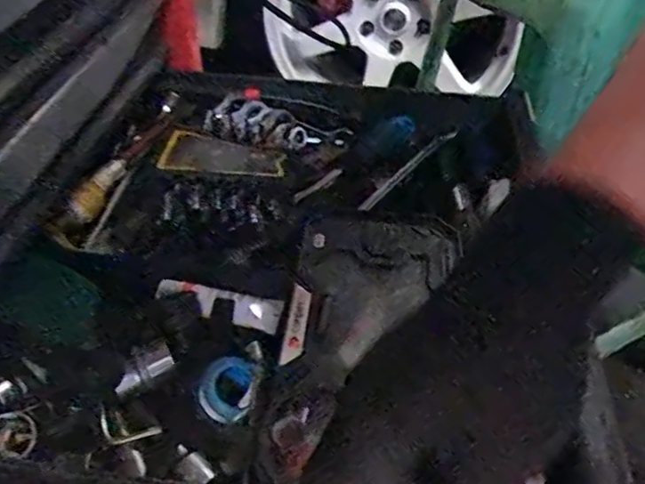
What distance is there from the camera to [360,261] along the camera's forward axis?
424 mm

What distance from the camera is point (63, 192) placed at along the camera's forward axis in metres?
0.480

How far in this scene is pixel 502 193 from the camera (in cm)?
50.8

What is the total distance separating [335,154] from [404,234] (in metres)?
0.172

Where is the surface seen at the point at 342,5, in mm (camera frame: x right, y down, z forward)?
(43, -499, 1273)

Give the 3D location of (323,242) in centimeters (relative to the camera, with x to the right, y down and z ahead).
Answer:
(0.1, 0.0, 44.5)

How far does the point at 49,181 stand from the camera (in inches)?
18.48

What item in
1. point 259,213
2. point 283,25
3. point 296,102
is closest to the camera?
point 259,213

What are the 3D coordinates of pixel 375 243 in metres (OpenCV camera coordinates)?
(0.039, 0.001, 0.442)

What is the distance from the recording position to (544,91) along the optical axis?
0.533m

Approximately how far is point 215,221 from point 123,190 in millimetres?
110

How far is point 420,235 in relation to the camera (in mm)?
445

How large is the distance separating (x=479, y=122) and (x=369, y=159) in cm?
10.9

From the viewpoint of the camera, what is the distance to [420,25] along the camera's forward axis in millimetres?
1157

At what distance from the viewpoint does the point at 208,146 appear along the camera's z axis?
0.529 metres

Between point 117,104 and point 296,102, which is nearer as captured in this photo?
point 117,104

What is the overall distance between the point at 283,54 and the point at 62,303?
88.2cm

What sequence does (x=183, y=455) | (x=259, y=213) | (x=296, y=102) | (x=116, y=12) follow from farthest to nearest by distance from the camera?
(x=296, y=102), (x=116, y=12), (x=259, y=213), (x=183, y=455)

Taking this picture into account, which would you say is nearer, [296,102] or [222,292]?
[222,292]

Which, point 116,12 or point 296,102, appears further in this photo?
point 296,102

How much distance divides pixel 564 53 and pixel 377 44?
703mm

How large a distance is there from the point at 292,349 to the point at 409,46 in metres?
0.945

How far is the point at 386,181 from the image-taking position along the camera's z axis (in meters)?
0.549
